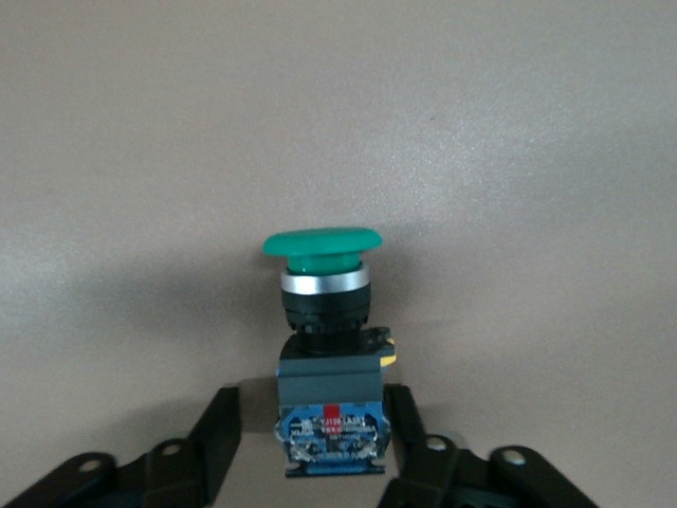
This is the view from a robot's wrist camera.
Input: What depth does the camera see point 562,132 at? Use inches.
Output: It's about 5.7 in away.
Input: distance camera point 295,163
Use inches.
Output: Depth: 5.8 in.
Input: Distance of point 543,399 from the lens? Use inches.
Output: The camera is 6.0 in from point 543,399.
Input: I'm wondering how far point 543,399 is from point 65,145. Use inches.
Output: 7.9 in or so.
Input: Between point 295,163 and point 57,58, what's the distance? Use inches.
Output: I'd say 3.7 in.
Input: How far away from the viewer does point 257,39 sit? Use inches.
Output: Somewhere near 5.7 in.
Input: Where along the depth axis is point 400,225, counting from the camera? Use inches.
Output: Approximately 5.9 in.
